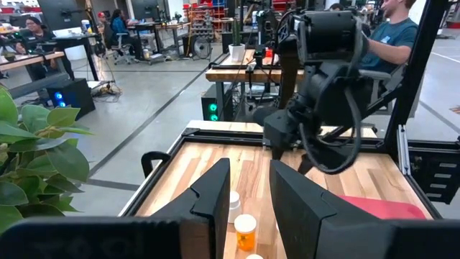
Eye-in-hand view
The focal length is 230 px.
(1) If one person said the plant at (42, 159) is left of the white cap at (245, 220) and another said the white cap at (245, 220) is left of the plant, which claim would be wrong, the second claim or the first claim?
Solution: the second claim
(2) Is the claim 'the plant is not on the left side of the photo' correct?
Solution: no
